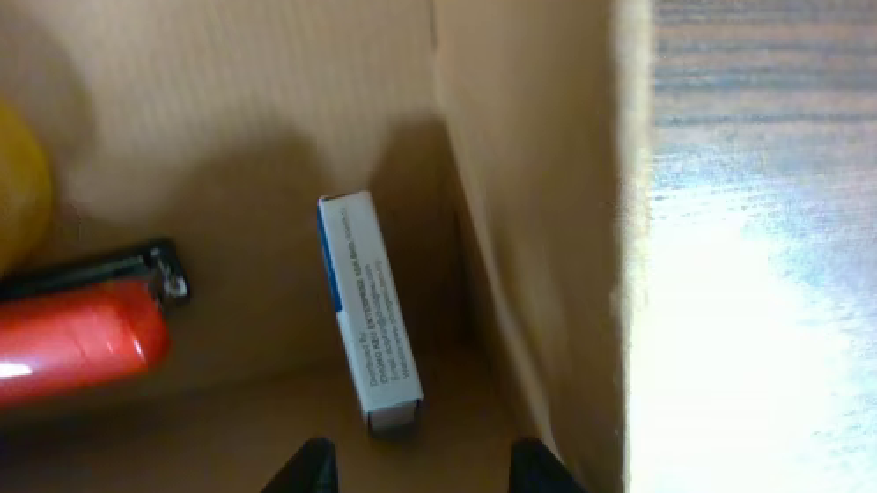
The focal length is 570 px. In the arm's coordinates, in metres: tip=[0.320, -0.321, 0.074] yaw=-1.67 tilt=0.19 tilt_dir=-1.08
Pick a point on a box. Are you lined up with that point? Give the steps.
Box: pixel (356, 264)
Where the gripper would land: (405, 377)
Offset right in the picture ~ -0.009 m
Offset up in the picture ~ 0.018 m
Picture right, in the arm's axes = (cos(yaw), sin(yaw)) = (cos(-1.67), sin(-1.67)) = (-0.099, -0.995)
Picture up, in the arm's axes = (-sin(yaw), cos(yaw)) = (0.995, -0.099)
Move = offset right * picture right + offset up * picture up = -0.009 * (-0.099, -0.995) + 0.018 * (0.995, -0.099) = (0.019, 0.007) m
Goal = tip + move = (0.320, -0.321) + (0.019, 0.007) = (0.339, -0.314) m
Distance to move = sqrt(0.019**2 + 0.007**2) = 0.02025 m
Lined up (within 0.02 m)? 0.02025 >= 0.02, so no
